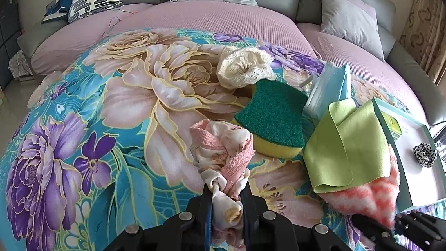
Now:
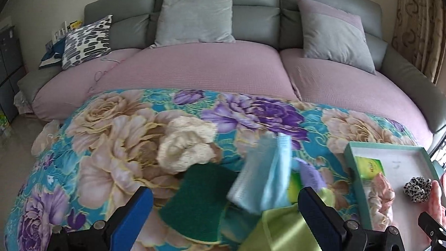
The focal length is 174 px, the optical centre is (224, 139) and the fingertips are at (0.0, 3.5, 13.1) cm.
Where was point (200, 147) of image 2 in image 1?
[267, 66]
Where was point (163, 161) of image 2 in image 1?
[227, 75]
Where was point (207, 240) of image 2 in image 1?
[295, 145]
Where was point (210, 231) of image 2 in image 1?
[297, 136]
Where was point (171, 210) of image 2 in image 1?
[252, 115]
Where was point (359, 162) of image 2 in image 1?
[383, 114]
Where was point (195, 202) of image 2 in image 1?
[275, 110]
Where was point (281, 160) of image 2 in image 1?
[346, 81]
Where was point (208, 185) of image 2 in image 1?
[282, 97]
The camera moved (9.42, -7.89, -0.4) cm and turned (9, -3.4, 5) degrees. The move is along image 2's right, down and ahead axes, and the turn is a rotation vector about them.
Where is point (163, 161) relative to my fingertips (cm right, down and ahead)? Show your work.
Match in image 1: (227, 75)
Lens distortion: small
With the camera's turn undone = (227, 75) rotated by (-9, 3.4, -5) degrees = (233, 104)
Disparity in x = 233 − 163 = 70 px
Pixels from centre = 233 − 224 = 9 px
Depth = (focal length × move right − pixels from centre × move ahead) ÷ disparity = (174 × 9.42 − 9 × (-0.4)) ÷ 70 = (1639.08 − (-3.6)) ÷ 70 = 1642.68 ÷ 70 = 23.5 cm
Right of the camera ≈ -8.6 cm
Down from the camera ≈ 3.2 cm
From the fingertips = (right, down, depth) − fingertips = (-8.6, 3.2, 23.5) − (0.0, 3.5, 13.1) = (-8.6, -0.3, 10.4) cm
Would closing now pinch that exact spot? no
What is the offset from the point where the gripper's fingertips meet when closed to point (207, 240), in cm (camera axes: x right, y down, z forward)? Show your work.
Match in image 1: (295, 145)
Lens distortion: large, but it has little effect on this depth
With the camera's turn undone = (295, 145) rotated by (-9, 3.4, -5) degrees = (310, 166)
Disparity in x = 310 − 207 = 103 px
Pixels from centre = 310 − 224 = 86 px
Depth = (focal length × move right − pixels from centre × move ahead) ÷ disparity = (174 × 9.42 − 86 × (-0.4)) ÷ 103 = (1639.08 − (-34.4)) ÷ 103 = 1673.48 ÷ 103 = 16.2 cm
Right of the camera ≈ -1.8 cm
Down from the camera ≈ 10.9 cm
From the fingertips = (right, down, depth) − fingertips = (-1.8, 10.9, 16.2) − (0.0, 3.5, 13.1) = (-1.8, 7.4, 3.1) cm
Would closing now pinch that exact spot? no
